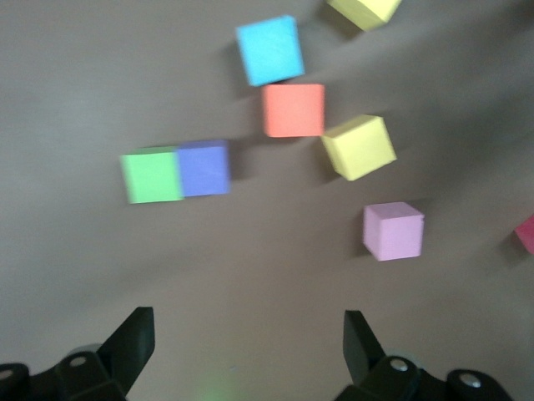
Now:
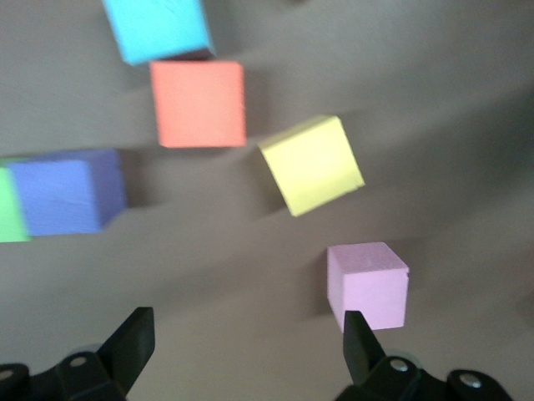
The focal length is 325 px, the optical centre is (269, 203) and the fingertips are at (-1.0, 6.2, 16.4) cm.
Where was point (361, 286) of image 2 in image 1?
[392, 228]
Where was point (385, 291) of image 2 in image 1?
[408, 232]
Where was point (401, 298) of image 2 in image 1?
[418, 237]
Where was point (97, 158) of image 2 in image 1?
[226, 145]
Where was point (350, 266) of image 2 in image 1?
[384, 215]
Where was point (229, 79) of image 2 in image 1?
[315, 94]
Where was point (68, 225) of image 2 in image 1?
[208, 188]
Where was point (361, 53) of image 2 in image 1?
[391, 73]
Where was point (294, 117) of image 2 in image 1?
[346, 116]
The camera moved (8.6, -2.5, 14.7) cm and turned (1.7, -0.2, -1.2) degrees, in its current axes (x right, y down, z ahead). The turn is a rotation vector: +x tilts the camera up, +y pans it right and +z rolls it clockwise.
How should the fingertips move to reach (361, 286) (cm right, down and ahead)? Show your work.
In image 1: (392, 228)
Lens distortion: small
With the camera's turn undone = (392, 228) rotated by (-1.7, 0.2, 1.2) degrees = (393, 240)
Shift in y = 240 - 286 = -46 px
Pixels from centre = 240 - 203 = 37 px
Depth = (focal length · move down - pixels from centre · move ahead) / shift = (325 · (-2.5) - 37 · 14.7) / (-46) = (-812.5 - 543.9) / (-46) = -1356.4 / (-46) = 29.5 cm
Right of the camera = (x - centre x) · depth / focal length = (361 - 269) · 29.5 / 325 = 8.4 cm
Down from the camera = (y - centre y) · depth / focal length = (286 - 203) · 29.5 / 325 = 7.5 cm
From the fingertips = (right, down, depth) - fingertips = (8.4, 7.5, 29.5) - (-1.0, 6.2, 16.4) = (9.4, 1.3, 13.1) cm
Between the fingers? no
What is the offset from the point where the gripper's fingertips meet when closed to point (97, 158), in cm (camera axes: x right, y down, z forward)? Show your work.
In image 1: (226, 145)
Lens distortion: small
With the camera's turn undone = (226, 145) rotated by (-1.7, 0.2, 1.2) degrees = (228, 154)
Shift in x = 228 - 97 = 131 px
Pixels from centre = 228 - 269 = -41 px
Depth = (focal length · move right - pixels from centre · move ahead) / shift = (325 · 8.6 - (-41) · 14.7) / 131 = (2795 - (-602.7)) / 131 = 3397.7 / 131 = 25.9 cm
Right of the camera ≈ -13.8 cm
Down from the camera ≈ -3.7 cm
From the fingertips = (right, down, depth) - fingertips = (-13.8, -3.7, 25.9) - (-1.0, 6.2, 16.4) = (-12.8, -9.9, 9.5) cm
Between the fingers? no
